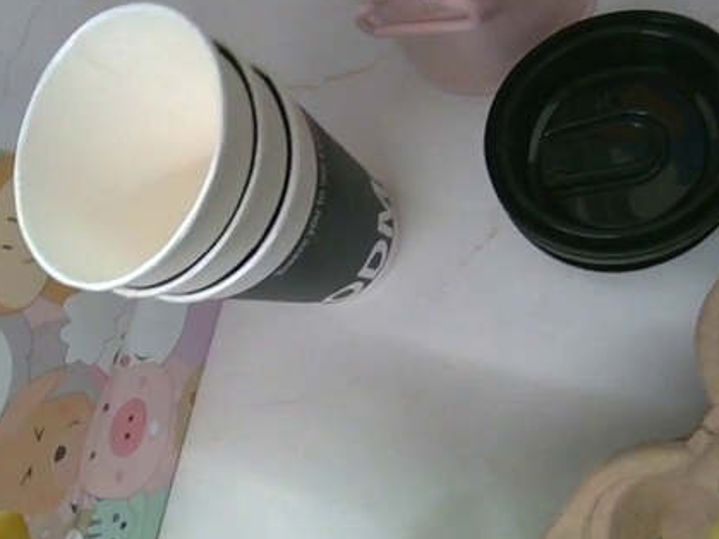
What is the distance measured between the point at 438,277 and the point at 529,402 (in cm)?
6.7

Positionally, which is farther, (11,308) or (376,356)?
(376,356)

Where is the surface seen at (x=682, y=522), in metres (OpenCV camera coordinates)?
(0.109, 0.086, 0.223)

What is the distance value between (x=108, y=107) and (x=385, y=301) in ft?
0.472

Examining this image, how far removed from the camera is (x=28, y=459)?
264mm

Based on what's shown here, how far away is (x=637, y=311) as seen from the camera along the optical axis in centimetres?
26.1

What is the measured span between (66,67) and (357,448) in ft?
0.639

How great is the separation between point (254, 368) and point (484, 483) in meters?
0.129

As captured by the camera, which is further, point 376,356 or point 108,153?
point 376,356

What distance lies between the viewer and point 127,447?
0.319 meters

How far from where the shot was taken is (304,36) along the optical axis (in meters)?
0.358

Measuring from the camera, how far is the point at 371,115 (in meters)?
0.331

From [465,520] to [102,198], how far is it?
19.3 centimetres

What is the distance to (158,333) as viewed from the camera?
321 mm

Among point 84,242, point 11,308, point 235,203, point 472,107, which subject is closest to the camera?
point 235,203

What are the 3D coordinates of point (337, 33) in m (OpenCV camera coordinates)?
(-0.011, -0.120, 0.349)

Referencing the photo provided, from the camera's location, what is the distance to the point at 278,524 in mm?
319

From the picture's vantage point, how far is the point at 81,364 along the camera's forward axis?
28.1cm

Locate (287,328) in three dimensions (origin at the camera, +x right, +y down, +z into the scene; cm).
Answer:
(-3.6, 3.0, 33.4)

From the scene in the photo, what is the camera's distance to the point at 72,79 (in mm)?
224

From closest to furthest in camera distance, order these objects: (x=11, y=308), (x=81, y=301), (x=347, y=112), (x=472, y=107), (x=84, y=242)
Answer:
1. (x=84, y=242)
2. (x=11, y=308)
3. (x=81, y=301)
4. (x=472, y=107)
5. (x=347, y=112)

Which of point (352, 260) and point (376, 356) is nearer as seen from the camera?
point (352, 260)
